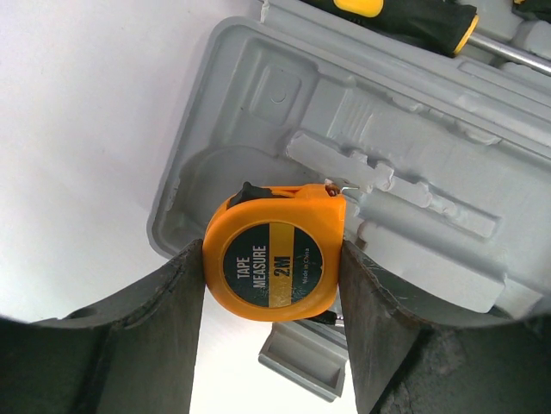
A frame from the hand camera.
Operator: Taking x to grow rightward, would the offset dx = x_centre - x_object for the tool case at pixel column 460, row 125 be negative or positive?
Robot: Negative.
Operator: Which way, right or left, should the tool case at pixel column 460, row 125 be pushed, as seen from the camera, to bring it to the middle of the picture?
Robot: Left.
